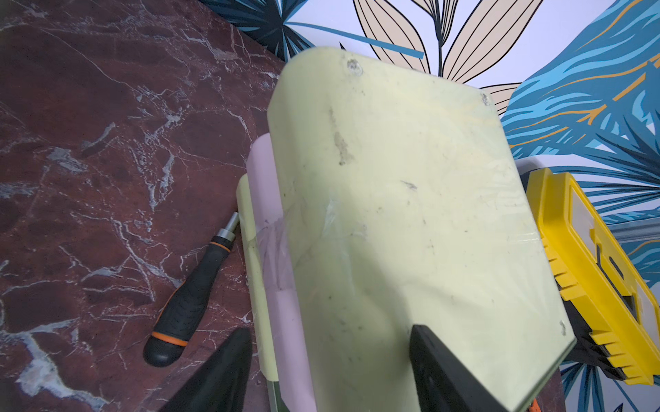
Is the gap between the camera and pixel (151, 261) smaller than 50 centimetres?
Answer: yes
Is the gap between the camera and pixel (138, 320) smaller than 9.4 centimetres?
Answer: no
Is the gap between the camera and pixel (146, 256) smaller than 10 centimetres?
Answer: no
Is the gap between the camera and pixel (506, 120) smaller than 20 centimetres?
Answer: no
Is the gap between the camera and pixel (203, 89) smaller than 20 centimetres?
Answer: no
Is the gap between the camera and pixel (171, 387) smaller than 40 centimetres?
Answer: yes
